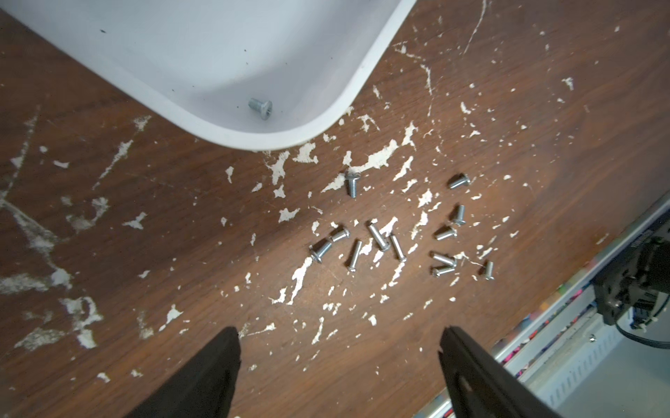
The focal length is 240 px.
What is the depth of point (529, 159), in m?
0.229
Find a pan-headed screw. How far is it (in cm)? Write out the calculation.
Pixel: (385, 246)
Edges: (367, 224), (387, 250)
Apparent span = sqrt((387 - 367)^2 + (250 - 224)^2) = 33 px
True span: about 2.4 cm
Distance = focal length * true span / apparent span = 240 * 2.4 / 33 = 17.5 cm
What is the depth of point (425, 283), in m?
0.204
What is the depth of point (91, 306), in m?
0.130
